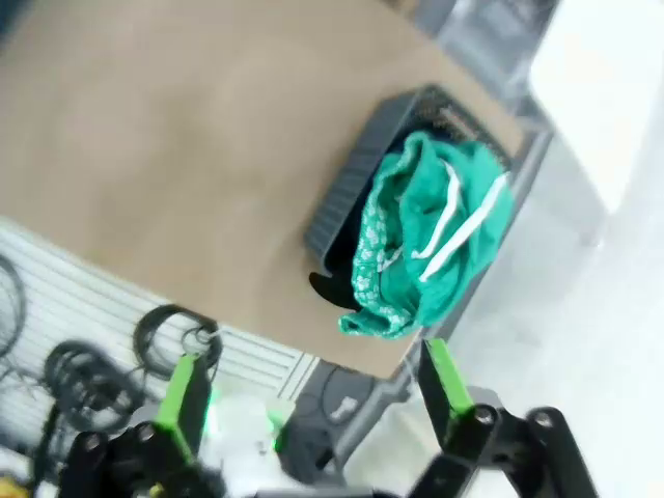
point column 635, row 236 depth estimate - 124.2 cm.
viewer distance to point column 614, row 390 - 107.7 cm.
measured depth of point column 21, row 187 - 41.7 cm.
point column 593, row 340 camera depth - 124.5 cm.
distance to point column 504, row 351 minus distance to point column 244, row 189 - 104.1 cm.
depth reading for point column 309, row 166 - 57.0 cm.
